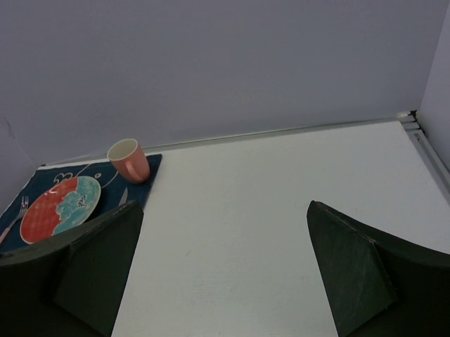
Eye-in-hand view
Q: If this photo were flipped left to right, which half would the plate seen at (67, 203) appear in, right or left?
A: right
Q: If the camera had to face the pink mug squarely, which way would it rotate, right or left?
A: left
